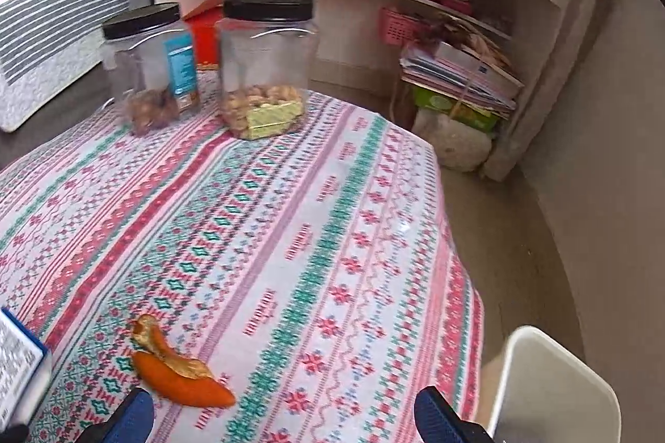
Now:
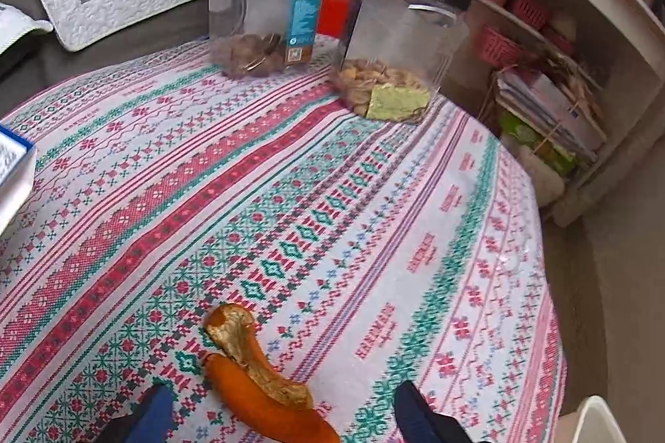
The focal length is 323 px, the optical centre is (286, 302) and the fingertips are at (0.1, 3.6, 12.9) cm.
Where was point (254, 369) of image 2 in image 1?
[169, 358]
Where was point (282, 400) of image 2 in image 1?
[192, 377]
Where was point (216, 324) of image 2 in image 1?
[138, 332]
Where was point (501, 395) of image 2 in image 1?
[396, 344]
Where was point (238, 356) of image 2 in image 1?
[157, 351]
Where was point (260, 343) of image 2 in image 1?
[171, 339]
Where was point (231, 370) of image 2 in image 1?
[152, 361]
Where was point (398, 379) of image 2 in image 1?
[283, 345]
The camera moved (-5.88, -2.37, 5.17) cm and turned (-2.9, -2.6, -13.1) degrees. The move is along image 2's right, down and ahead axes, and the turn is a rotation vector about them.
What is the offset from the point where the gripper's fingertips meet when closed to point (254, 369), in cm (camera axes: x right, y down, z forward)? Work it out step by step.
Same point in image 1: (169, 358)
Lens distortion: too large to triangulate
Depth by eye ≈ 14.4 cm
Right of the camera = (x - centre x) × depth / focal length = (254 - 286) × 14.4 / 323 = -1.4 cm
Down from the camera = (y - centre y) × depth / focal length = (369 - 302) × 14.4 / 323 = 3.0 cm
From the fingertips = (right, down, depth) - fingertips = (-1.4, 3.0, 14.4) - (0.1, 3.6, 12.9) = (-1.5, -0.6, 1.5) cm
Between the fingers? no
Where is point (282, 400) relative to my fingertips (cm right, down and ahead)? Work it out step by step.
Same point in image 1: (192, 377)
Lens distortion: too large to triangulate
Depth by eye ≈ 14.0 cm
Right of the camera ≈ -0.2 cm
Down from the camera ≈ 4.4 cm
From the fingertips = (right, down, depth) - fingertips = (-0.2, 4.4, 14.0) - (0.1, 3.6, 12.9) = (-0.3, 0.8, 1.1) cm
Between the fingers? maybe
